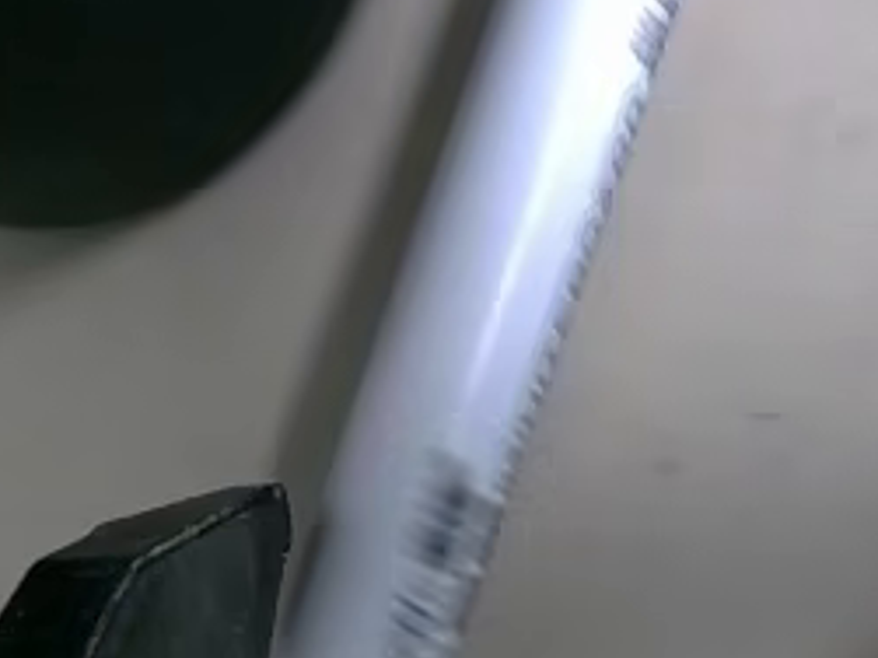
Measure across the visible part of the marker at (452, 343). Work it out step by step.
True span ~ 1.4 cm
Edge pixels: (381, 318), (546, 376)
Span in pixels = sqrt((546 - 381)**2 + (376 - 318)**2) = 175 px
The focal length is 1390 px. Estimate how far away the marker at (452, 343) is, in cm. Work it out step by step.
Distance = focal length * true span / span in pixels = 1390 * 1.4 / 175 = 11.1 cm
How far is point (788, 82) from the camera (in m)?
0.109
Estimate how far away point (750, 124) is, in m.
0.110
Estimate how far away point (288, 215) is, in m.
0.114
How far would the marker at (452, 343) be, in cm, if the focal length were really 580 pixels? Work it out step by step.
Distance = focal length * true span / span in pixels = 580 * 1.4 / 175 = 4.6 cm
